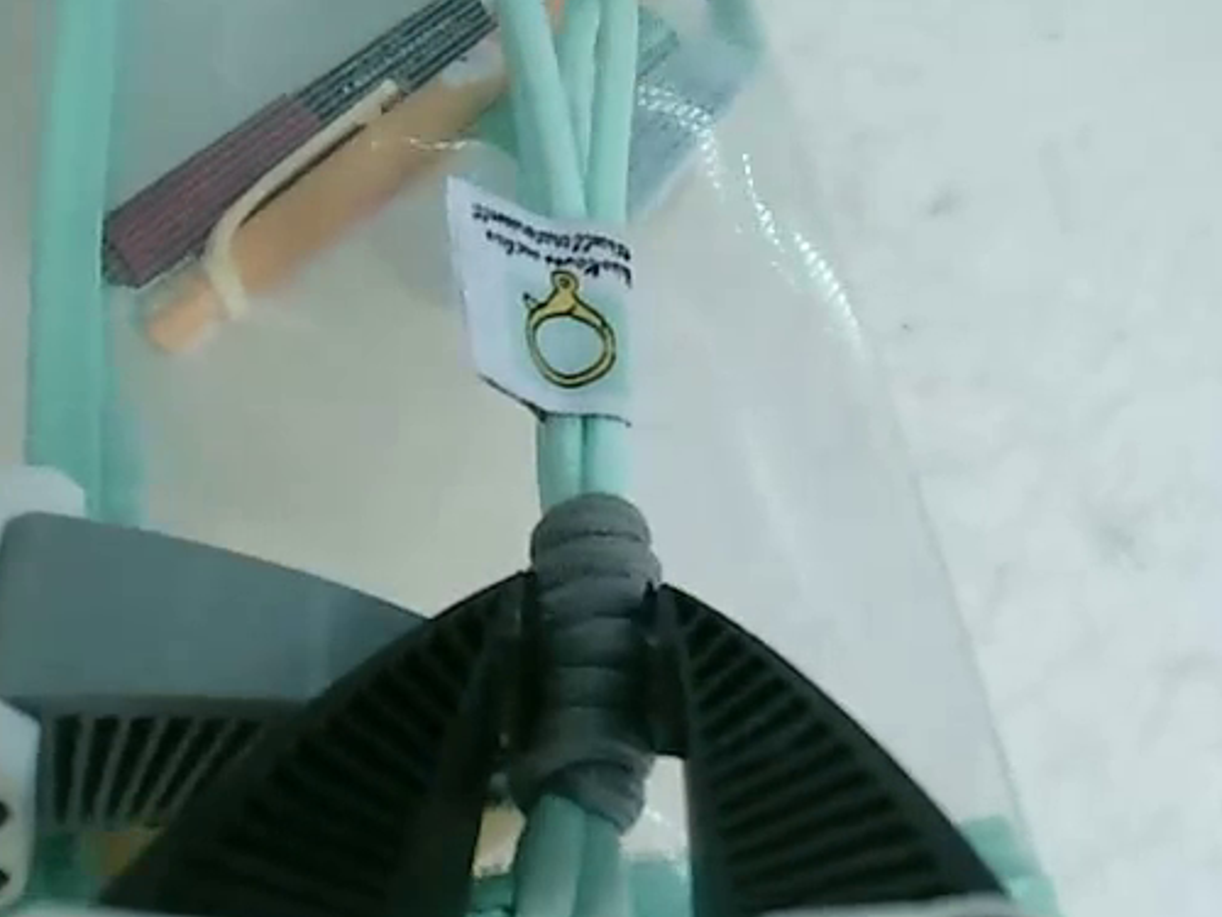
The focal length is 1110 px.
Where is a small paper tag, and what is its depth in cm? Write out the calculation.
Location: (546, 284)
Edges: (534, 406), (541, 216)
Size in pixels = sqrt((541 - 534)^2 + (406 - 216)^2) = 190 px
Physical size: about 2.8 cm
Depth = focal length * physical size / size in pixels = 1110 * 2.8 / 190 = 16.4 cm
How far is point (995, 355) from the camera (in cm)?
27.3
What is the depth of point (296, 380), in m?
0.258
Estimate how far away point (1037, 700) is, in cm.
29.1
